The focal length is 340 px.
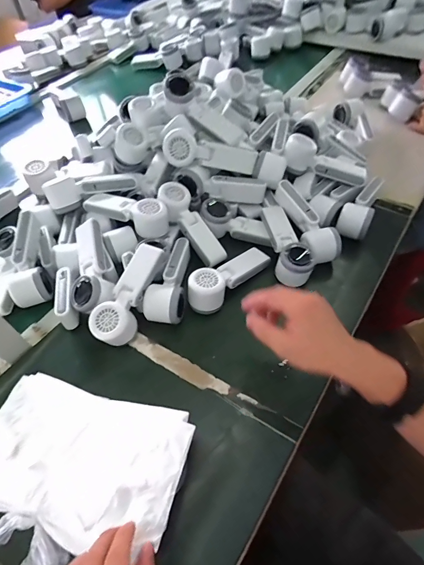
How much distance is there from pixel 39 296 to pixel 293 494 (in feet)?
1.678

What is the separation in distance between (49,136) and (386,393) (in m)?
1.359

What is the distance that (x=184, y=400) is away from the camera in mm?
460

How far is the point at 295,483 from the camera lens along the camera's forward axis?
0.482 m

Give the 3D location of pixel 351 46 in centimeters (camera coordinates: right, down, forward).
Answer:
(46.0, -76.5, 121.5)

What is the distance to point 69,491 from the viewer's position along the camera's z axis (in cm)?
34.4

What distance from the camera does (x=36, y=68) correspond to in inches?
47.79

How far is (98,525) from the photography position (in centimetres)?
32.5

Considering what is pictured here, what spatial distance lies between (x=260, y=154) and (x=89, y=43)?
969mm

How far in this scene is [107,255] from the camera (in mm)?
587

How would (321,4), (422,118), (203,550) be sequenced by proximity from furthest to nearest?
1. (321,4)
2. (422,118)
3. (203,550)

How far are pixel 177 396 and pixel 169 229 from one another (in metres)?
0.308

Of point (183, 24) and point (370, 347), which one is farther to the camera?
point (183, 24)

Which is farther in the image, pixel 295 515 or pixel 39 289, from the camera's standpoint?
pixel 39 289

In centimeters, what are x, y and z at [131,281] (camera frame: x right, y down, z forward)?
(-12.3, 0.2, 52.2)

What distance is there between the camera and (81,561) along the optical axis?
0.838ft

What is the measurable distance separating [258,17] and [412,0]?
0.478m

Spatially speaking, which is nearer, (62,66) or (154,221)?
(154,221)

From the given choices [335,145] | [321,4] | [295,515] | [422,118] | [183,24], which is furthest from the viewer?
[183,24]

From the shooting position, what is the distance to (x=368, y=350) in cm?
36.6

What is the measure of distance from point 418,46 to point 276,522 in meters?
1.349

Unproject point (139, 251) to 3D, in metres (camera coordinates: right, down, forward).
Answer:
(-0.114, -0.045, 0.541)

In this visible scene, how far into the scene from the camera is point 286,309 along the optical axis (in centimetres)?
37.1
